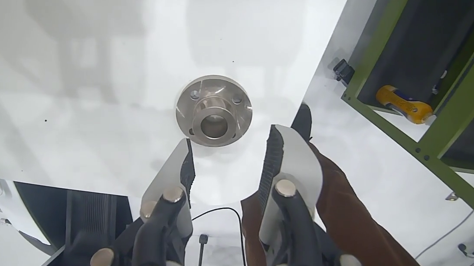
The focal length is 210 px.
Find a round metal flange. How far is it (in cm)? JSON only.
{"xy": [213, 108], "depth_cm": 13.4}
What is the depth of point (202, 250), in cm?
133.1
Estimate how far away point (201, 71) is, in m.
0.141
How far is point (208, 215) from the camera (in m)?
1.223
